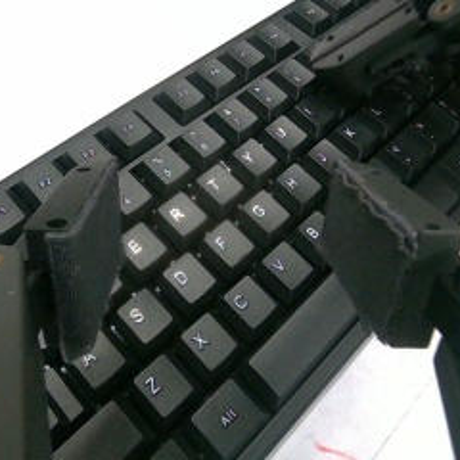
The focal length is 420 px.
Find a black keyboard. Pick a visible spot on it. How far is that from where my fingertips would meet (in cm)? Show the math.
Where the fingertips would meet: at (214, 211), depth: about 10.8 cm
Black keyboard: at (232, 330), depth: about 13.5 cm
Ahead = object depth - fingertip depth = 13.5 - 10.8 = 2.7 cm
Right of the fingertips: about 0.7 cm
Down from the fingertips: about 3.7 cm
Total distance = sqrt(ahead^2 + right^2 + down^2) = sqrt(2.7^2 + 0.7^2 + 3.7^2) = 4.6 cm
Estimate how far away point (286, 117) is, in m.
0.175
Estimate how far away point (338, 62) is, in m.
0.165
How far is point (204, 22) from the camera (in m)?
0.228
